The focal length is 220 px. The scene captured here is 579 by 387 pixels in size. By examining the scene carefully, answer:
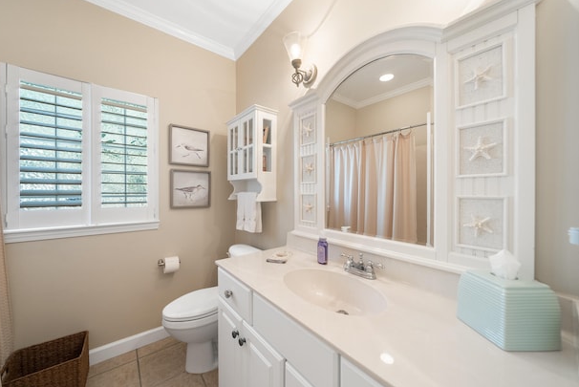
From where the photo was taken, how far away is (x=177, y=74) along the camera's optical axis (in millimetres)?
1938

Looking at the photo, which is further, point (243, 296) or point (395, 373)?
point (243, 296)

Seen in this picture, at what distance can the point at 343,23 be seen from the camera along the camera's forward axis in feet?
4.09

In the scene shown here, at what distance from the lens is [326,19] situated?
4.43 feet

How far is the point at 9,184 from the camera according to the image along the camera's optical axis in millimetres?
1330

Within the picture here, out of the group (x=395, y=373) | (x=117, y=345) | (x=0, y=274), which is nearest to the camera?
(x=395, y=373)

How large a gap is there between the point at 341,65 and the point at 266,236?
1.37m

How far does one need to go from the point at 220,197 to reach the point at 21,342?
160 centimetres

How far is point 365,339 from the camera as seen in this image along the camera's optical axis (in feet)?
1.95

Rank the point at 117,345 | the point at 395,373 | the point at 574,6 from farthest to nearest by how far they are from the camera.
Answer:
the point at 117,345
the point at 574,6
the point at 395,373

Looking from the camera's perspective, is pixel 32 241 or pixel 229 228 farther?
pixel 229 228

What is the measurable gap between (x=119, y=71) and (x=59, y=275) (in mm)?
1572

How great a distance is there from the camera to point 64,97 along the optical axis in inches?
58.5

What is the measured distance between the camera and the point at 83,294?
155cm

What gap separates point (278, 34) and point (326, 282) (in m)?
1.86

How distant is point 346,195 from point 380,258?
384 mm

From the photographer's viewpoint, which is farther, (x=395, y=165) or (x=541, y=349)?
(x=395, y=165)

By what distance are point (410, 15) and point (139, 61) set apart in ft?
6.49

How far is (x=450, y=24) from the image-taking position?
808 millimetres

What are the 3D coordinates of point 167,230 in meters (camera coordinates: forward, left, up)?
(1.89, 1.08, -0.33)

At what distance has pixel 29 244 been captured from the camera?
1.39 meters

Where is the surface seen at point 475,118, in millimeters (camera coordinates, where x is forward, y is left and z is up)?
(785, -672, 272)

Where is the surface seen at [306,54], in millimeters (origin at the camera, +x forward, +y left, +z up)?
(1496, -116, 958)
